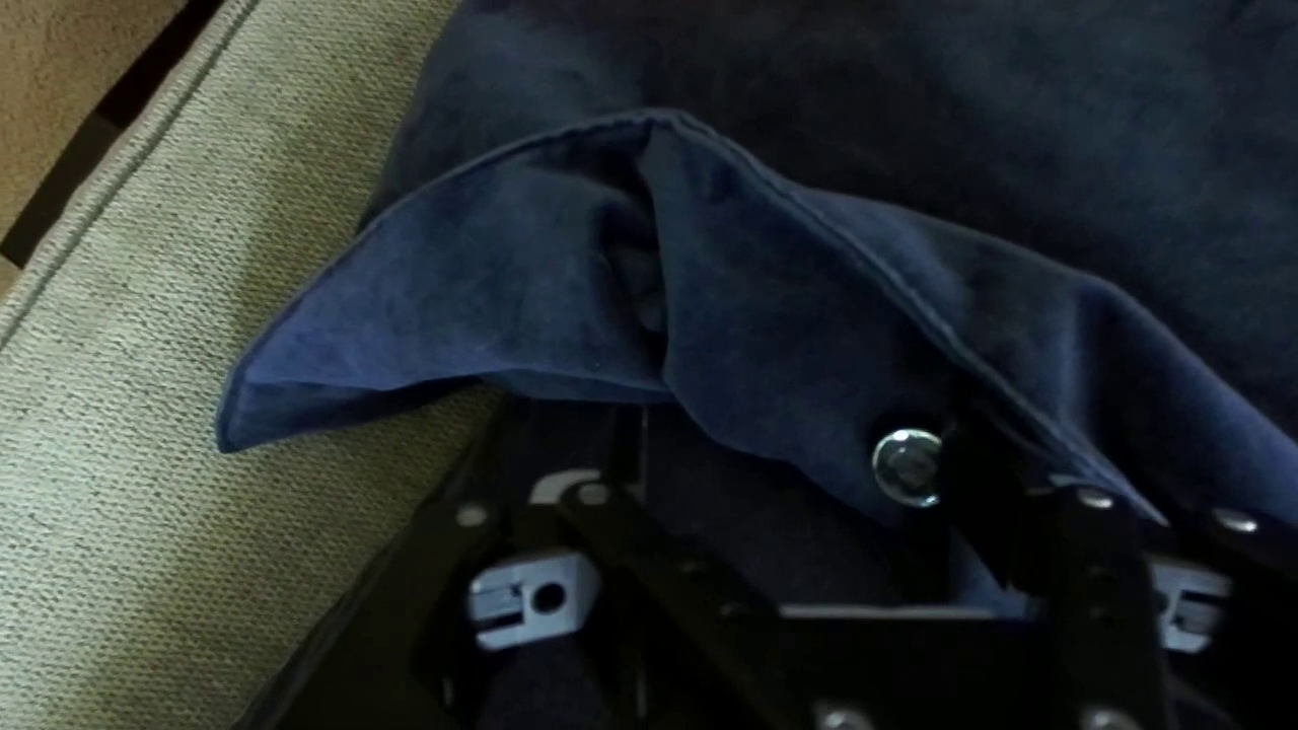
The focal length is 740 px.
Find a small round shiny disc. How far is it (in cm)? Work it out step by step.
Pixel: (908, 468)
Endpoints: (905, 505), (907, 429)
Size in the image = √((907 - 905)² + (505 - 429)²) = 76 px
Real size ≈ 1.9 cm
Distance from the camera = focal length · real size / size in the image = 740 · 1.9 / 76 = 18.5 cm
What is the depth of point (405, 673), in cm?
8.3
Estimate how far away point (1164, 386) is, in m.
0.149
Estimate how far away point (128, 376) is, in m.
0.270
